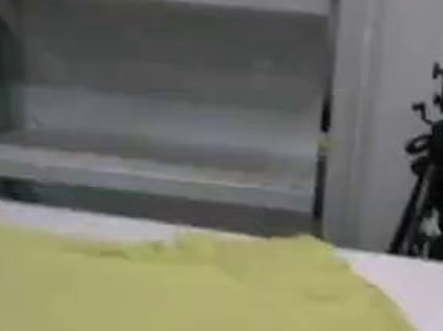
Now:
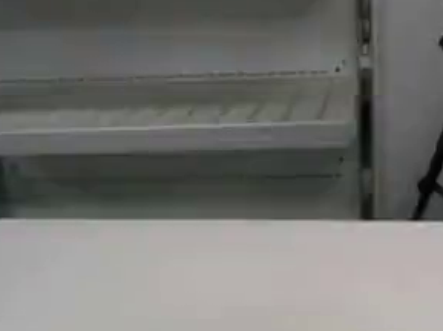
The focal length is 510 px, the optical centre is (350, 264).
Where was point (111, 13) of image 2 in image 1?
[150, 88]
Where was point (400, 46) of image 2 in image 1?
[380, 147]
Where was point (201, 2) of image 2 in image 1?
[222, 90]
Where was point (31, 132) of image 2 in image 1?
[66, 166]
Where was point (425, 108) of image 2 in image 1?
[395, 198]
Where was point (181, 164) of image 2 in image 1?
[182, 214]
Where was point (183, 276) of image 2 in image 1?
[143, 248]
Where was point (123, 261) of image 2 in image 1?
[110, 236]
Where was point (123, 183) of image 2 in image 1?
hidden
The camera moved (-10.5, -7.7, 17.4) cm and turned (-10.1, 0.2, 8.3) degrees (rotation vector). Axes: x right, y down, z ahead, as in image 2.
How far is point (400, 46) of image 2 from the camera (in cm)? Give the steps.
Match in image 1: (380, 147)
Lens distortion: small
Corrected for the turn = (380, 147) rotated by (10.1, -0.2, -8.3) degrees = (355, 44)
Parallax in x = 355 - 400 = -45 px
Pixels from centre = 355 - 350 = 5 px
Depth = (focal length * move right - pixels from centre * move ahead) / parallax = (510 * (-10.5) - 5 * 17.4) / (-45) = (-5355 - 87) / (-45) = -5442 / (-45) = 120.9 cm
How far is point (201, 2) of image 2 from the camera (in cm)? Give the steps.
Match in image 1: (222, 90)
Lens distortion: small
Corrected for the turn = (222, 90) rotated by (10.1, -0.2, -8.3) degrees = (178, 5)
Parallax in x = 178 - 201 = -23 px
Pixels from centre = 178 - 350 = -172 px
Depth = (focal length * move right - pixels from centre * move ahead) / parallax = (510 * (-10.5) - (-172) * 17.4) / (-23) = (-5355 - (-2992.8)) / (-23) = -2362.2 / (-23) = 102.7 cm
